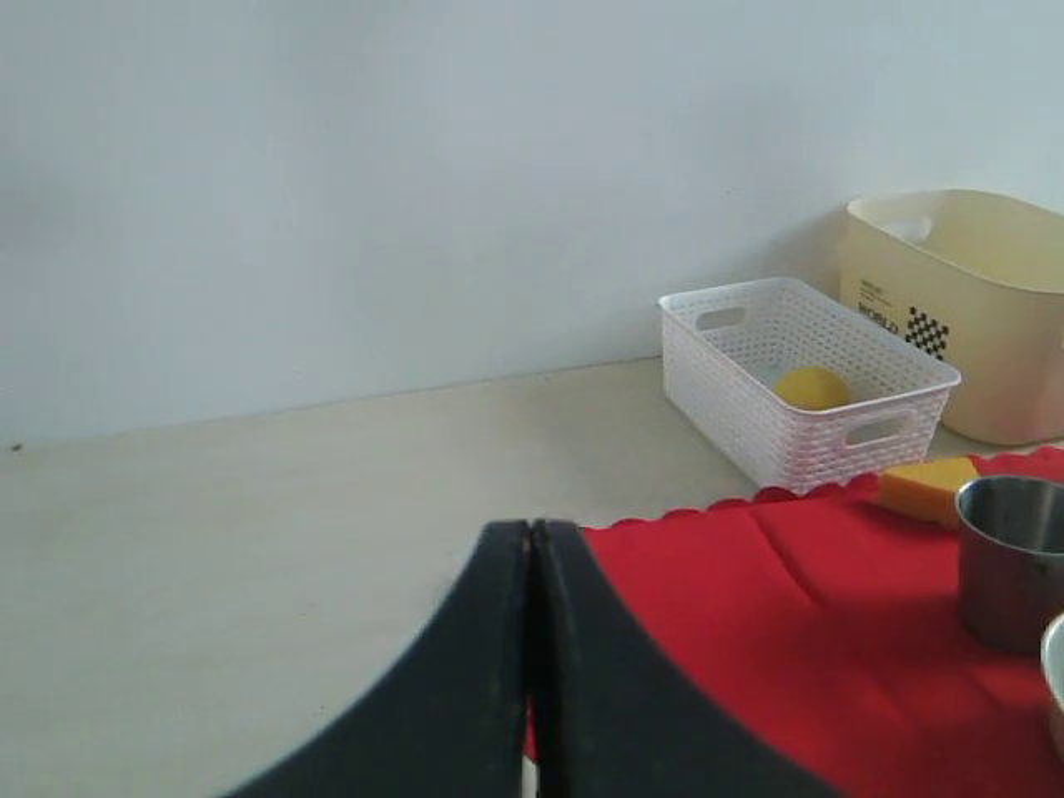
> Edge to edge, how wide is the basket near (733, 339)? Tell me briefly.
The real width of the basket near (733, 339) is roughly 22 centimeters.
